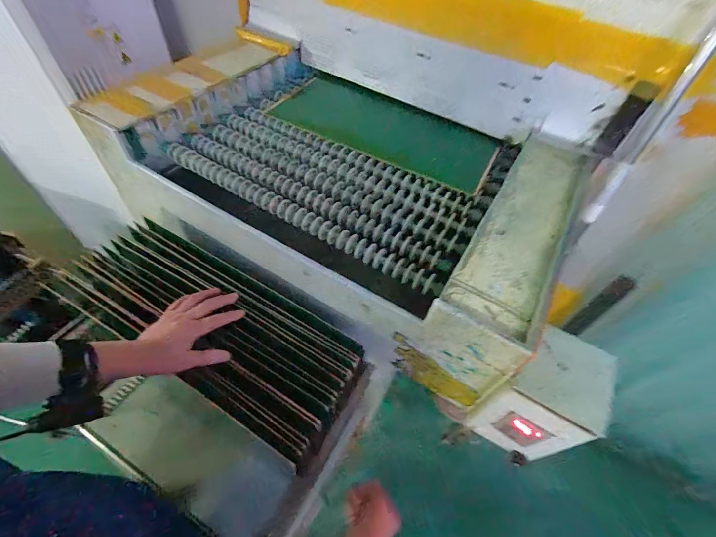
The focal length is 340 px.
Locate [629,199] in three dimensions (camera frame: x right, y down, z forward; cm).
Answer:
(63.3, -16.2, 80.2)

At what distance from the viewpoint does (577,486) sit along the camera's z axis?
52.87 inches

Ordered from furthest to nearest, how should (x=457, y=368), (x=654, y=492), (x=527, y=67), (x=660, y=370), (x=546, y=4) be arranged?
1. (x=654, y=492)
2. (x=660, y=370)
3. (x=527, y=67)
4. (x=546, y=4)
5. (x=457, y=368)

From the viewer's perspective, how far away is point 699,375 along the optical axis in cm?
104.8

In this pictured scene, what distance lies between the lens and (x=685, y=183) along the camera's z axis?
733 millimetres

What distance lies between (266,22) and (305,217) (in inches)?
26.39

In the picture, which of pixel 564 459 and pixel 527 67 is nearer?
pixel 527 67

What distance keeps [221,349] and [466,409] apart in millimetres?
441

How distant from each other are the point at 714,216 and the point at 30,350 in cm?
123.1

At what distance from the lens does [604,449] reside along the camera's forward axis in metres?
1.388

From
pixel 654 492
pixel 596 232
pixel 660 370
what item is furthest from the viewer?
pixel 654 492

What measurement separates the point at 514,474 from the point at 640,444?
48.8 cm

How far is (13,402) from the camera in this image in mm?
400

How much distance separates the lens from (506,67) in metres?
0.763

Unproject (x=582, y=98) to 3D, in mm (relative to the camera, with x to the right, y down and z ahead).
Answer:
(473, -357, 723)

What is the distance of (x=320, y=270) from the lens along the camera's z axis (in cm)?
60.9

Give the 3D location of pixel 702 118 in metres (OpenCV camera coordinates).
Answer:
(0.651, -0.283, 0.649)

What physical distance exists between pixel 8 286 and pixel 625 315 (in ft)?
5.782

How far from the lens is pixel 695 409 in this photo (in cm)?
112.8

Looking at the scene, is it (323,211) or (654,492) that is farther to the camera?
(654,492)

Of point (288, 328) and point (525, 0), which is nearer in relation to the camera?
point (288, 328)

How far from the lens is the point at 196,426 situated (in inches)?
32.95

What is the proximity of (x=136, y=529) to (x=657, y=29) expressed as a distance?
1.120 meters
